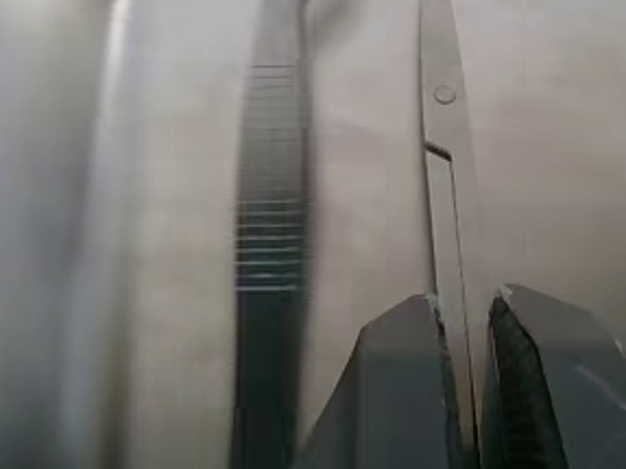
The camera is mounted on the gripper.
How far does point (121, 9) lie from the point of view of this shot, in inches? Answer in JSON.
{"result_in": 5.3}

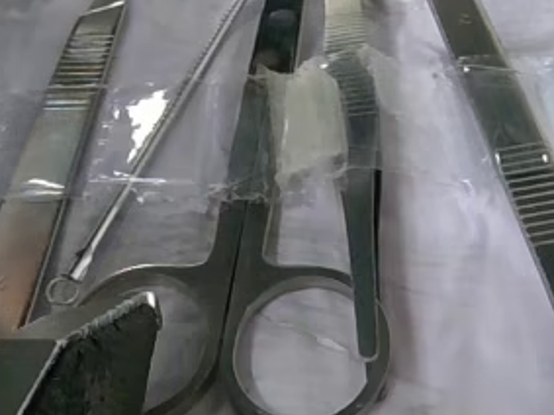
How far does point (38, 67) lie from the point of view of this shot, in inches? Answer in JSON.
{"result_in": 5.6}

